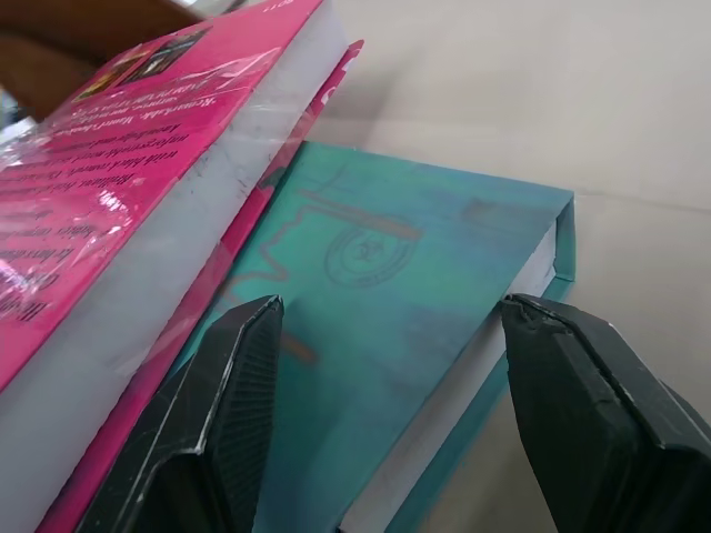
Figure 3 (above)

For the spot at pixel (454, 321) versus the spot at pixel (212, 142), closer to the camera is the spot at pixel (454, 321).
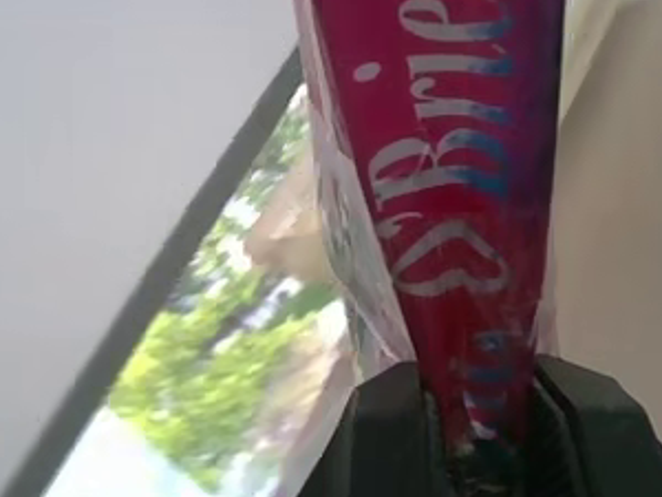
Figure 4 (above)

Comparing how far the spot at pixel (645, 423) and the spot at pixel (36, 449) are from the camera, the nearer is the spot at pixel (645, 423).
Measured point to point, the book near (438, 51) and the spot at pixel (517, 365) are 1.2 inches apart.
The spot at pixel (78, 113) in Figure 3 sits 8.1 inches from the camera.
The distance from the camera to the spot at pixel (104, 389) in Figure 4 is 28.6 inches.
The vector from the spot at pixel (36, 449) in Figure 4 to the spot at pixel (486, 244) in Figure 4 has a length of 26.4 inches.
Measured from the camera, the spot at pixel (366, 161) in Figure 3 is 5.4 inches away.
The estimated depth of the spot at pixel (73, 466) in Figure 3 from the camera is 3.7 inches.
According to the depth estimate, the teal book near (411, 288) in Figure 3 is 3.9 inches from the camera.
